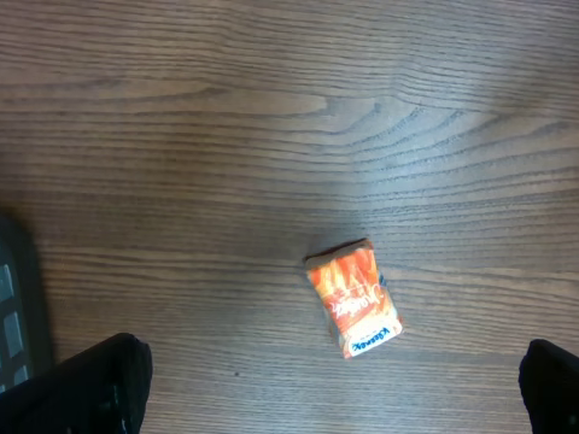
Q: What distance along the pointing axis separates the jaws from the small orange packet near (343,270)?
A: 16.0 centimeters.
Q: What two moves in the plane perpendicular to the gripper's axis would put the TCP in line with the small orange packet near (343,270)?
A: Right by 0.8 centimeters, then down by 8.2 centimeters.
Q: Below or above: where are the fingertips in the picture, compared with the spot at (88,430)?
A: Above.
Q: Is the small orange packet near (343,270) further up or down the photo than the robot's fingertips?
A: Up.
